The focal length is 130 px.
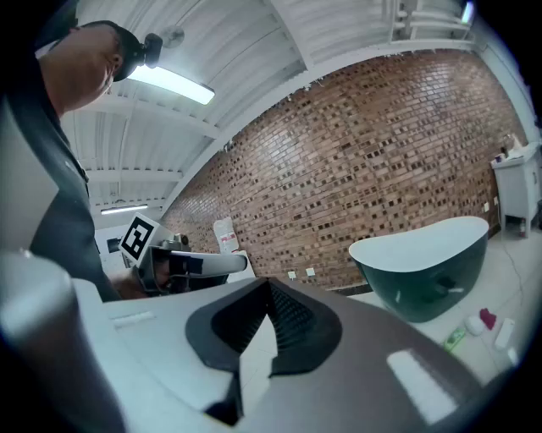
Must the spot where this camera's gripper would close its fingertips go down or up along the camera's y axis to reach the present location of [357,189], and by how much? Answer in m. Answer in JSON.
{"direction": "up", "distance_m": 0.279}

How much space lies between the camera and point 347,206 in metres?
1.135

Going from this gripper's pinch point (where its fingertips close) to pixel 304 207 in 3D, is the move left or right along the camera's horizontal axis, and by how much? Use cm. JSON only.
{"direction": "right", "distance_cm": 36.9}

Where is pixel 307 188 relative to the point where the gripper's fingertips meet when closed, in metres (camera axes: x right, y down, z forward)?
(0.399, -0.320, 1.196)

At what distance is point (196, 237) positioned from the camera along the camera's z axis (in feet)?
7.929

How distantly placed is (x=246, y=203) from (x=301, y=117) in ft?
4.128

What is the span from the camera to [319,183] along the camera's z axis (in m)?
1.240

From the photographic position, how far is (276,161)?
1.435 m

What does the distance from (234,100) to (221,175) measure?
1.161m

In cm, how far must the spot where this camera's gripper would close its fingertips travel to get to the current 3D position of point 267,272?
173.4

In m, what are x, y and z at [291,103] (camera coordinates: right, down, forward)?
(0.255, -1.324, 1.251)

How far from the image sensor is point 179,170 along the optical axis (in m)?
2.512

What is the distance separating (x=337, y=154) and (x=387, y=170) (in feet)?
1.666

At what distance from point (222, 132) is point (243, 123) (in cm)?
44.1

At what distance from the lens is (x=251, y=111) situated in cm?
150.3

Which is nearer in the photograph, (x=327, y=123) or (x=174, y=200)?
(x=327, y=123)

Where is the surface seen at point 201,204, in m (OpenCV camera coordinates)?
(-1.264, -0.173, 2.201)

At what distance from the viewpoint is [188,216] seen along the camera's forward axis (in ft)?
8.221

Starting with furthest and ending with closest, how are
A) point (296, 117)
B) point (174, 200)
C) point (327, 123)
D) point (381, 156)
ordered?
point (174, 200)
point (296, 117)
point (327, 123)
point (381, 156)

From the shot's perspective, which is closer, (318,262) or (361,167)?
(361,167)

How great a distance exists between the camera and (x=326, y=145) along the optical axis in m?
1.159

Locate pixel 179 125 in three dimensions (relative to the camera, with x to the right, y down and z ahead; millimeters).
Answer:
(-1264, -1220, 1341)

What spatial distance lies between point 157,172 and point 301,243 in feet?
10.041

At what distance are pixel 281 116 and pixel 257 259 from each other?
1878mm

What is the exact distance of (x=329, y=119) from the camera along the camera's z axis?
109.9cm

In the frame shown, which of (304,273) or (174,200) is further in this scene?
(174,200)

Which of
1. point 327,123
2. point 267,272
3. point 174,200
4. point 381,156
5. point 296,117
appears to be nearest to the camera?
point 381,156
